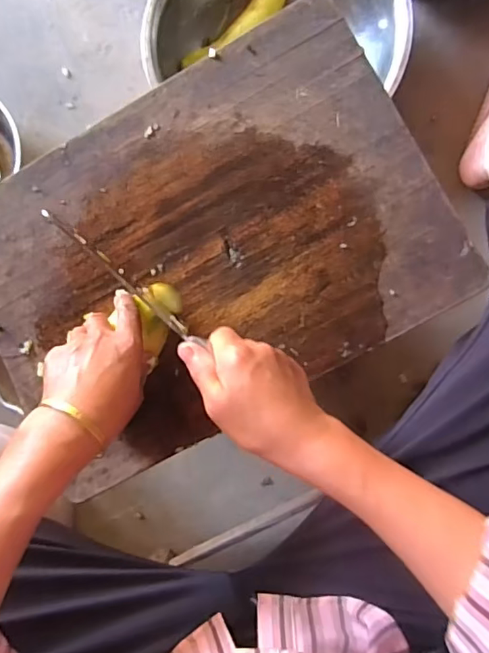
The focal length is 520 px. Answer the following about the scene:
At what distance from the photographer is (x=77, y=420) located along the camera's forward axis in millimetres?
348

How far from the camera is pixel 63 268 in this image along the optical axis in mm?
495

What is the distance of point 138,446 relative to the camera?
0.493 meters

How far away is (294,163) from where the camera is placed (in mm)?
487

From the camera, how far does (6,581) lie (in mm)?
319

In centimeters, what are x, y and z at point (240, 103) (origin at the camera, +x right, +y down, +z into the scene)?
(-0.6, -21.1, 49.1)

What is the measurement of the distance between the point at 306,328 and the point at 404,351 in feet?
1.157

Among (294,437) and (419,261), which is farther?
(419,261)

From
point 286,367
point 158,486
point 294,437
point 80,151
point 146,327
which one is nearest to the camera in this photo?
point 294,437

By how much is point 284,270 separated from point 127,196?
0.547 feet

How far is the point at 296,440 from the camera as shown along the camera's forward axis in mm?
353

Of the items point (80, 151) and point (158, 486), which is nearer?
point (80, 151)

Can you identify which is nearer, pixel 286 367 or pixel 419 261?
pixel 286 367

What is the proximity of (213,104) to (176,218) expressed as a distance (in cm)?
11.3

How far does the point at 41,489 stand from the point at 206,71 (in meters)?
0.395

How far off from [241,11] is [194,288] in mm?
539

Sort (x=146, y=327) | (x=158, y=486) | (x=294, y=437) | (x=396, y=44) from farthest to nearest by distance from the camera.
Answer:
(x=158, y=486)
(x=396, y=44)
(x=146, y=327)
(x=294, y=437)

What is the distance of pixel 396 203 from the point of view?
1.599 feet

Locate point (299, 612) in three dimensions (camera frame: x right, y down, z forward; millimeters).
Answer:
(40, 213, 390)

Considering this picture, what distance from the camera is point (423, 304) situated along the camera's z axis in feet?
1.592

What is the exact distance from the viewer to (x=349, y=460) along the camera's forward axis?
346mm

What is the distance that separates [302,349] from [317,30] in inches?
11.68

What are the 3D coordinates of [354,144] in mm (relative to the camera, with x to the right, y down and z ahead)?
(100, -168, 487)
